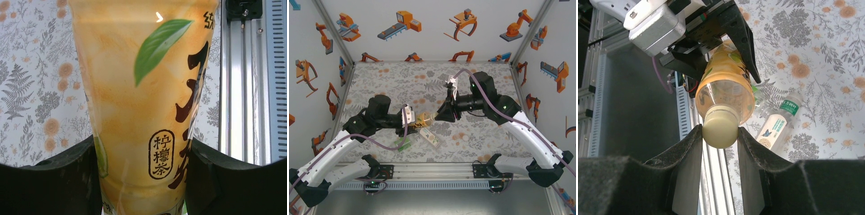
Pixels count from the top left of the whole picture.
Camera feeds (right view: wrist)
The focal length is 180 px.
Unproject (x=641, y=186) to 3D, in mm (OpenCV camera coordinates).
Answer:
(-18, 18, 41)

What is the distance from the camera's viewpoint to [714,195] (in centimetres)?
46.1

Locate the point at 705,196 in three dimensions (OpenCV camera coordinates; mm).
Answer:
(-42, 234, 467)

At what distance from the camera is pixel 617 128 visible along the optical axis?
25.25 inches

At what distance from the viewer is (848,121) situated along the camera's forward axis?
41.5 centimetres

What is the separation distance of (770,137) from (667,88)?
0.40 metres

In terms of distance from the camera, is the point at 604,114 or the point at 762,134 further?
the point at 604,114

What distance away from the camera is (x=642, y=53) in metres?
0.72

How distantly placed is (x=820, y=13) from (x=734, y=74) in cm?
51.9

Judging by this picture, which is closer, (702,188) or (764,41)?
(702,188)

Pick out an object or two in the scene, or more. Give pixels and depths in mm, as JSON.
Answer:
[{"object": "pale cap", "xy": [720, 127], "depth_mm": 139}]

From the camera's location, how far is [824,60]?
18.79 inches

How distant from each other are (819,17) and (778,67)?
197 millimetres

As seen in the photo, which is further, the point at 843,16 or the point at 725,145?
the point at 843,16

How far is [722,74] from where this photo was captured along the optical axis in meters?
0.17

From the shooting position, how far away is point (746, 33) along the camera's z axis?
189 mm

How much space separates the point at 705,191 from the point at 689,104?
0.858ft

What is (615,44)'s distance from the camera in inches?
31.65
